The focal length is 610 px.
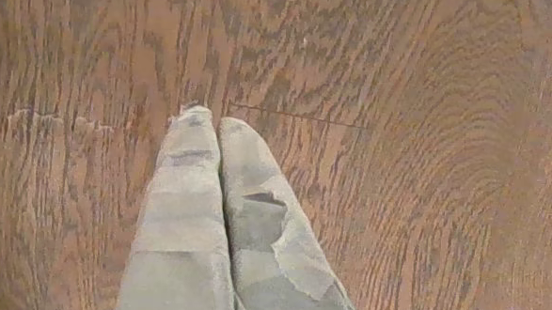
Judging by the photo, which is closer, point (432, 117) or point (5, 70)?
point (5, 70)

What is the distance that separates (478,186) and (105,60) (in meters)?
0.371

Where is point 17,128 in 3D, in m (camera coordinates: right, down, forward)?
(-0.233, -0.025, 0.515)

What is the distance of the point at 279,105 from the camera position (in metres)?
0.562

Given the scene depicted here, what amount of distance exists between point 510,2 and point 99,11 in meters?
0.373

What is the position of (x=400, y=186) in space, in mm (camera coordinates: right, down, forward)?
(112, 30, 601)

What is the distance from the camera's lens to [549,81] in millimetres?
621

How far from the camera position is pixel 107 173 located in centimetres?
53.6

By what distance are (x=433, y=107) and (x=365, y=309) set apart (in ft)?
0.668

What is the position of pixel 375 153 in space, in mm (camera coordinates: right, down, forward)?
(88, -1, 589)

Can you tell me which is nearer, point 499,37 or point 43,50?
point 43,50

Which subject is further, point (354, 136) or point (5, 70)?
point (354, 136)

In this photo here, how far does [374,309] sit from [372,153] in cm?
15.5

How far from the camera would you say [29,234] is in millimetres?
527

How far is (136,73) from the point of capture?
53.2 centimetres

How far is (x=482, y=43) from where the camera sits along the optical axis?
599 mm

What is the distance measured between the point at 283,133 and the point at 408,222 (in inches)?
5.93

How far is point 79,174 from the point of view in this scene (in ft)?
1.743

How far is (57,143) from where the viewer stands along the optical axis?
1.719 feet

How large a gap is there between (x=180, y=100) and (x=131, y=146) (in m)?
0.061

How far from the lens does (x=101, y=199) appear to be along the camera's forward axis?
1.765 ft
